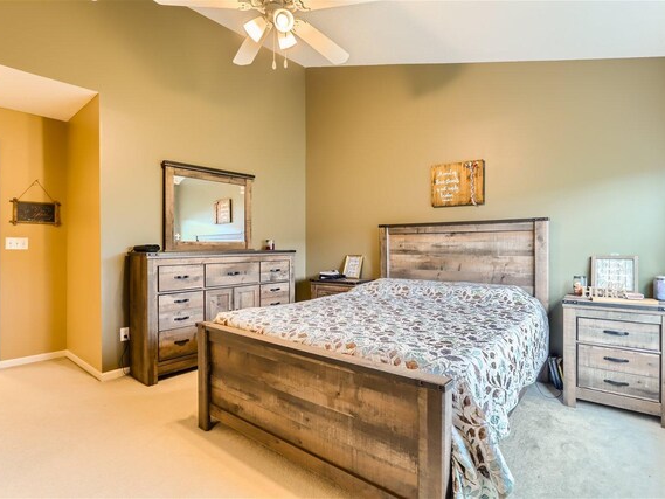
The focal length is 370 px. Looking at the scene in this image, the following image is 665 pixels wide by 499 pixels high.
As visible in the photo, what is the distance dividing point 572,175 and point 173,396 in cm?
381

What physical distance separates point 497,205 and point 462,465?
2753 millimetres

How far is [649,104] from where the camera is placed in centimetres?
284

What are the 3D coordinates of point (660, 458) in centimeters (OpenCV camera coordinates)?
(181, 116, 198)

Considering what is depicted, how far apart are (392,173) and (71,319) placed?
12.5 ft

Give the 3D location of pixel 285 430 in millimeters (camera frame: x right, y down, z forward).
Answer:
(-242, 943, 1908)

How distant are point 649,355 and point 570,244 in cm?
106

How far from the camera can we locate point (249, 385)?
6.86 feet

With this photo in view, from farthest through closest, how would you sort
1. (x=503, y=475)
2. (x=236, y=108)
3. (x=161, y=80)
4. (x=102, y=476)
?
(x=236, y=108), (x=161, y=80), (x=102, y=476), (x=503, y=475)

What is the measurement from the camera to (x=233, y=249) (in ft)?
13.8

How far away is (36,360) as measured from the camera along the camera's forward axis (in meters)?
3.82

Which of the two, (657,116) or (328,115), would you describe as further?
(328,115)

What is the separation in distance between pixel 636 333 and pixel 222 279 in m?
3.41

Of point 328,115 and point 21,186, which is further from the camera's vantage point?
point 328,115

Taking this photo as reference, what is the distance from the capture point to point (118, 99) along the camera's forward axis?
3.33 meters

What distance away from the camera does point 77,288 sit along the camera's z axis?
374 centimetres

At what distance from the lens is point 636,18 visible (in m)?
2.53

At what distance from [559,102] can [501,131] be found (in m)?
0.51

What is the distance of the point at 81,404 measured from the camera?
277 centimetres

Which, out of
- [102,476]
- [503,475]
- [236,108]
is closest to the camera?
[503,475]

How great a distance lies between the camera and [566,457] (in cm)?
200

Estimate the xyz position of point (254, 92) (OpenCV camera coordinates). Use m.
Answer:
(-0.95, -1.90, 4.46)

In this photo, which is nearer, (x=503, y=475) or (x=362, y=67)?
(x=503, y=475)
